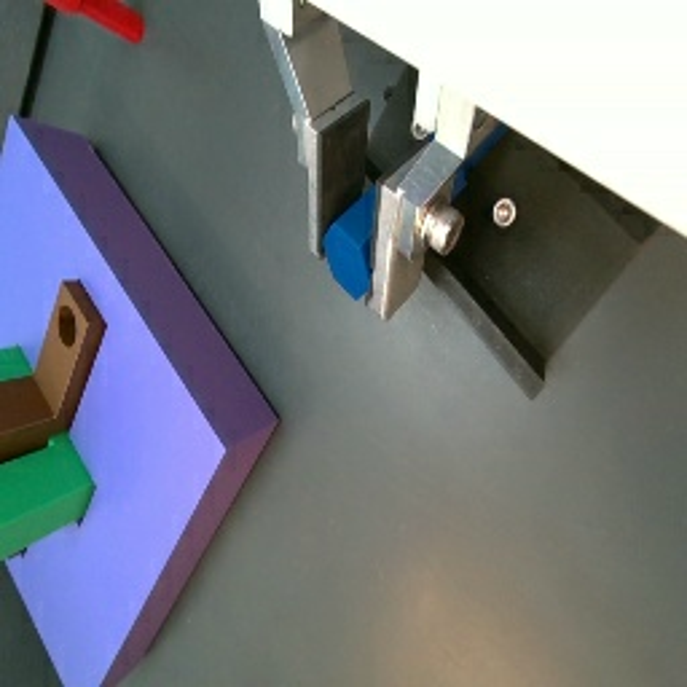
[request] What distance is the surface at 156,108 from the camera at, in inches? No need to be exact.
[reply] 11 inches
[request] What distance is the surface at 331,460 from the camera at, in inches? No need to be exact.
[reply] 10 inches
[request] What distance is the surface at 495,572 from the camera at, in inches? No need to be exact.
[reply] 8 inches
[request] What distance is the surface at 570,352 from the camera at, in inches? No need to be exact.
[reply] 8 inches
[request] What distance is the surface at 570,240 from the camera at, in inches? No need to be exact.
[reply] 7 inches
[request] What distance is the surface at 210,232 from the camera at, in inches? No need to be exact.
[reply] 11 inches
